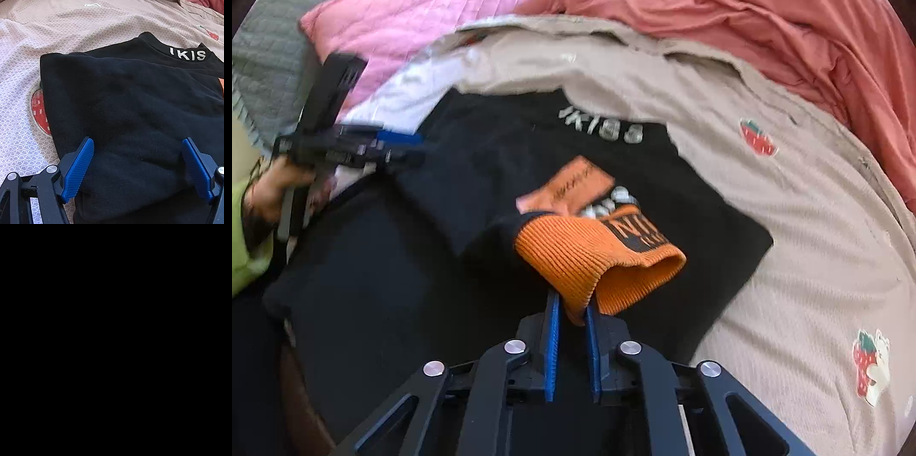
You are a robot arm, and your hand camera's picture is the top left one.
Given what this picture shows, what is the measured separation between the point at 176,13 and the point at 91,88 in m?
0.331

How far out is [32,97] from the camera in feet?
0.459

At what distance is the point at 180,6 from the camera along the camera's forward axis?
0.336 m

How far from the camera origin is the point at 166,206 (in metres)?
0.099

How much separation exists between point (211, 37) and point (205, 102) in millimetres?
278

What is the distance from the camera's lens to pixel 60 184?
70 millimetres

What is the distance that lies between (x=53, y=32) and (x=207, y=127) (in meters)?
0.236

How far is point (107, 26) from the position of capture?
197 millimetres

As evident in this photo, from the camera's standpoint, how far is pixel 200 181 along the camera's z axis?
0.223 ft

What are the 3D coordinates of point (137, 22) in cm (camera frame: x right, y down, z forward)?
(3.8, -15.1, 21.5)

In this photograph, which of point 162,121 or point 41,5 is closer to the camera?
point 162,121

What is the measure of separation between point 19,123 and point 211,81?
0.804 ft

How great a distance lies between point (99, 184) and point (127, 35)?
0.658ft

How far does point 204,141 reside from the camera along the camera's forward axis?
0.398 feet

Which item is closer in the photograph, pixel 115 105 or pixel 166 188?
pixel 166 188

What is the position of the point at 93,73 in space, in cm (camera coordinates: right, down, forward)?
(-1.7, -3.5, 13.2)

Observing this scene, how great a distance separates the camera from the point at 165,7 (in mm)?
300

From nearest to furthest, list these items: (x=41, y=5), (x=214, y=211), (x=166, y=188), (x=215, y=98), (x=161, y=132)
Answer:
(x=214, y=211) → (x=166, y=188) → (x=161, y=132) → (x=215, y=98) → (x=41, y=5)

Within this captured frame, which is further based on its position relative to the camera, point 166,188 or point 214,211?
point 166,188

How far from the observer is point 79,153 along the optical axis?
9.4cm

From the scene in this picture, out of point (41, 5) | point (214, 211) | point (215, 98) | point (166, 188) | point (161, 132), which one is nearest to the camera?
point (214, 211)

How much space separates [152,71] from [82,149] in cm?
10.6

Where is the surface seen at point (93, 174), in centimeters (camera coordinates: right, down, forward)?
(-1.5, 4.5, 10.1)
